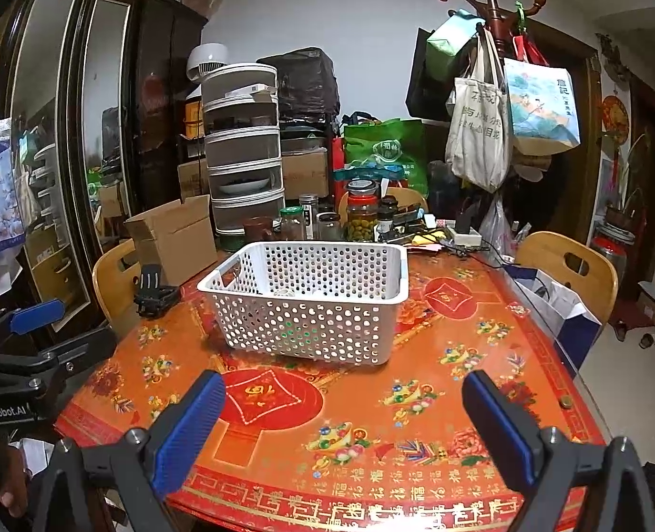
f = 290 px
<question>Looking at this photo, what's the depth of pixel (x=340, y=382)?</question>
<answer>39.3 centimetres</answer>
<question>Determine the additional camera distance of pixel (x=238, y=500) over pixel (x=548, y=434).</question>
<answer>17.1 centimetres</answer>
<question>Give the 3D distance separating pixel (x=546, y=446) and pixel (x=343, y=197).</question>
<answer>129.9 centimetres</answer>
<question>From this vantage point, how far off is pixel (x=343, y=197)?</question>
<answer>130.0 centimetres</answer>
